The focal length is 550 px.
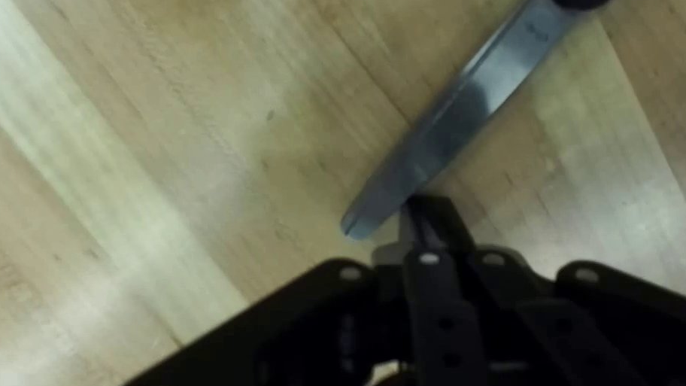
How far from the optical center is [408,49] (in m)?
0.154

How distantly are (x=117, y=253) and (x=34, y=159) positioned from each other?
0.037 metres

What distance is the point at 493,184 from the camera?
168mm

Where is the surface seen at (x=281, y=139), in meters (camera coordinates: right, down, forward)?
(-0.018, -0.016, 0.161)

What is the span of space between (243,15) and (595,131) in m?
0.107

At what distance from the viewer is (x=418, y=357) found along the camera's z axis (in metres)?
0.088

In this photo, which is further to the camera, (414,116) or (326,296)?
(414,116)

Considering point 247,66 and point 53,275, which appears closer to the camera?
point 247,66

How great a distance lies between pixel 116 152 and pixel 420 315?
10.7 cm

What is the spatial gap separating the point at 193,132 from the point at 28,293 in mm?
77

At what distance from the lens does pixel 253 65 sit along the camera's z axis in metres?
0.154

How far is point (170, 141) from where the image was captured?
161mm

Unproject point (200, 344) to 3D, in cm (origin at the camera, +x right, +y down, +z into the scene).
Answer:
(-2.5, 2.6, 9.6)

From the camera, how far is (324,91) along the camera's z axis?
0.157 m

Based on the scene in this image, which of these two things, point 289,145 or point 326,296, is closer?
point 326,296

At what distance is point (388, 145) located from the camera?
163 millimetres

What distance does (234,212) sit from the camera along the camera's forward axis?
168 millimetres

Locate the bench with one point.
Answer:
(270, 152)
